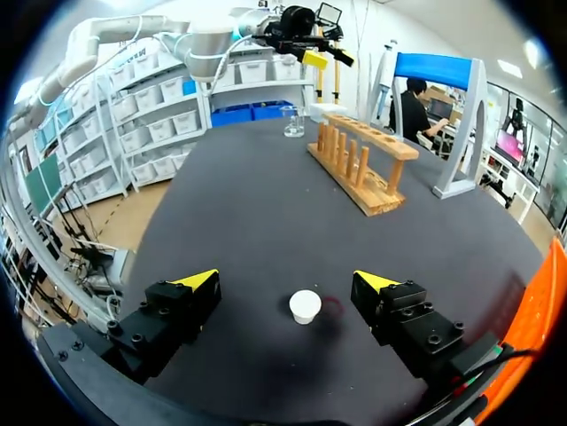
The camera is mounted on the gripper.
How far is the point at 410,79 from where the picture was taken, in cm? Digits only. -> 112.4
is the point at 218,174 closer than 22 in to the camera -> Yes.
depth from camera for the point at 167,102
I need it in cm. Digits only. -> 141.2
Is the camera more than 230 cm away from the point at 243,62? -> No.
